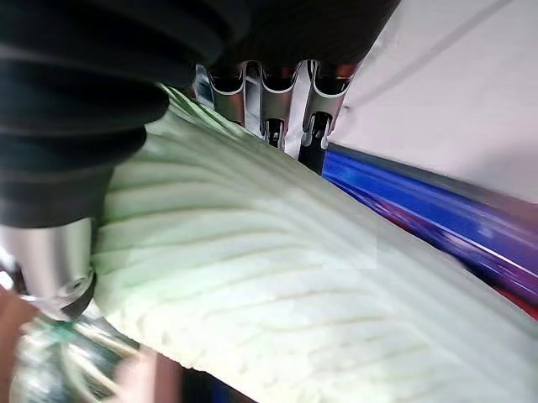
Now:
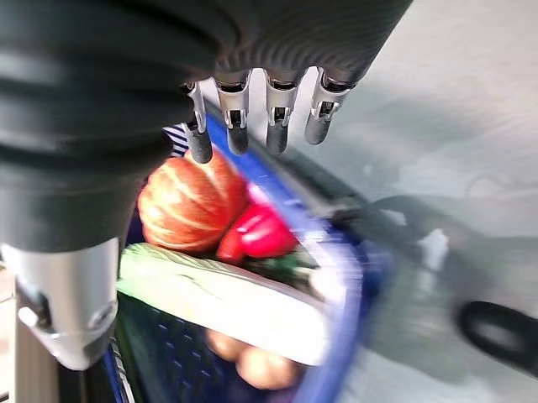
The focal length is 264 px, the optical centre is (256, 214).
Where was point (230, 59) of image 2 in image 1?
on the gripper
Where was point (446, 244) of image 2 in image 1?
out of view
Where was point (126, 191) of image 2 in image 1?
on the gripper
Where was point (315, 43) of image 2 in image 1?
on the gripper
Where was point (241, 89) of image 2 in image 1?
on the gripper
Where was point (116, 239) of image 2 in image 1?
on the gripper
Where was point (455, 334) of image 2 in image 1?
out of view
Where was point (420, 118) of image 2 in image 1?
out of view
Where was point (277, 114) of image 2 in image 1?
on the gripper
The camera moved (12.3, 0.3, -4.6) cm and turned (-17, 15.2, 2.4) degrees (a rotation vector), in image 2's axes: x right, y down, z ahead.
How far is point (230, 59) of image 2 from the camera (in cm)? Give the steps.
Match in image 1: it moves with the camera, so can't triangulate
Depth by eye ≈ 7.2 cm
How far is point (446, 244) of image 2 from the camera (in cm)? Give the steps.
Match in image 1: out of view, so can't triangulate
Depth by eye ≈ 46.0 cm
